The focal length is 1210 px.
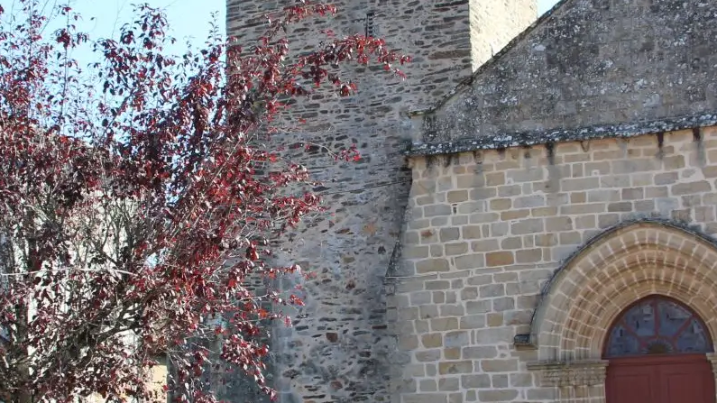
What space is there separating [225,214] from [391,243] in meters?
7.93

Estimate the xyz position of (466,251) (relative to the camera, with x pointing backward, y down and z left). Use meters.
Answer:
(-15.11, 0.63, -1.34)

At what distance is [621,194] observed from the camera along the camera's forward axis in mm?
14583

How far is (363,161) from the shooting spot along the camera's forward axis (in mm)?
16802

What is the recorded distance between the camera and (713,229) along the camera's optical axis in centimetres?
1424

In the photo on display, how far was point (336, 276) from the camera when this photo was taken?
54.4 feet

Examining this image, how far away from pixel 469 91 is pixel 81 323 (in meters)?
8.33

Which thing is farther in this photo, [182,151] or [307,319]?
[307,319]

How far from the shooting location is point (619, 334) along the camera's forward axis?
14881 millimetres

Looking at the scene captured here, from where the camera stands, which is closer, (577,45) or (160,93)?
(160,93)

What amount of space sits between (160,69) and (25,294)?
2.01m

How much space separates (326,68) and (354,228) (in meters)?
7.04

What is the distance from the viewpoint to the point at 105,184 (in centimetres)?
854

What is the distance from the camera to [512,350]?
1470cm

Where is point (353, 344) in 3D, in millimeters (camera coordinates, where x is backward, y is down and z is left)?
(-16408, 1939, 77)

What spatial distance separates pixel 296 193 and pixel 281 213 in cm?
746

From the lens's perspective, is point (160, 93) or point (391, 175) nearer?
point (160, 93)

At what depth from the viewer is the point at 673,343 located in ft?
48.1

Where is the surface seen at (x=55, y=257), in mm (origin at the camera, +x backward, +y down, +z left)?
(-8277, 385, 2088)

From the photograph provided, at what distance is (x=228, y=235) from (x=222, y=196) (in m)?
0.35

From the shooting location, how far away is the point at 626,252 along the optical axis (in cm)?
1451
